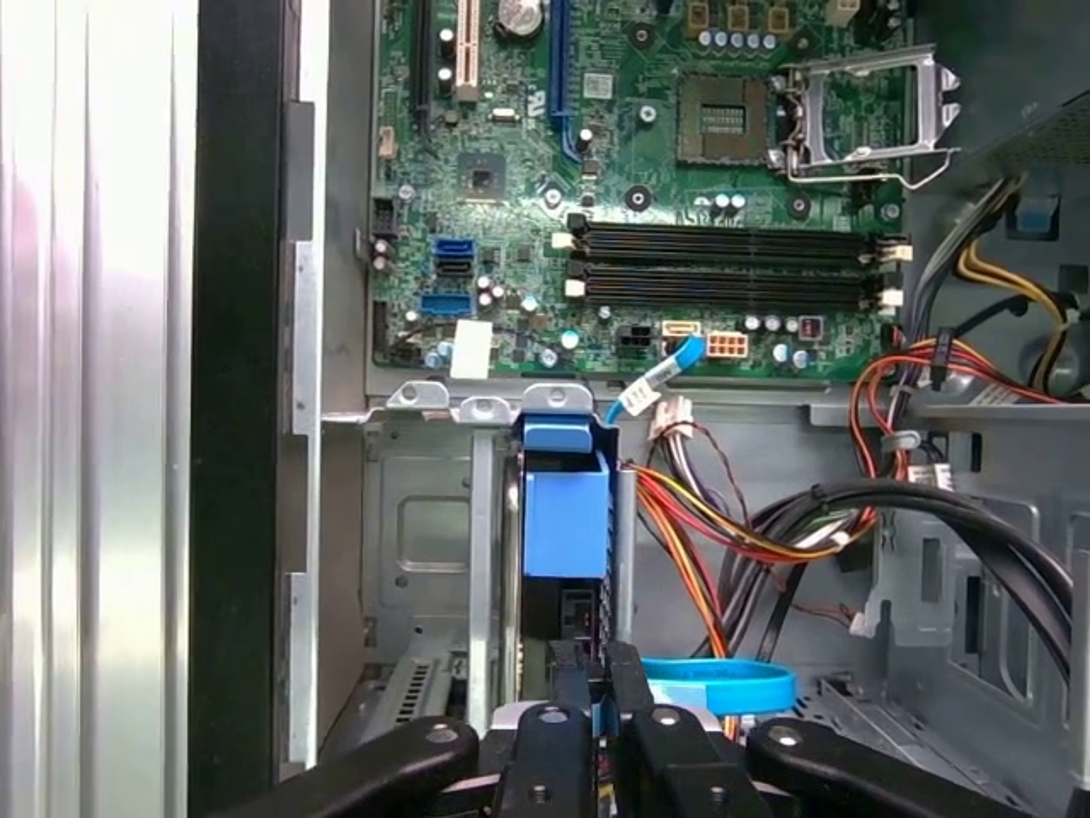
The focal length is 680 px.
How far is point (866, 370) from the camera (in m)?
0.296
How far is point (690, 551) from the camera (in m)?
0.258
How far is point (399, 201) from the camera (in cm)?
29.9
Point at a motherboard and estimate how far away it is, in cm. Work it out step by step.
Location: (596, 188)
Edge pixels: (369, 183), (902, 191)
Size in pixels = √((902 − 369)² + (191 − 183)²) = 533 px
Actual size ≈ 24.7 cm
Distance from the camera = focal length × actual size ÷ size in pixels = 680 × 24.7 ÷ 533 = 31.5 cm
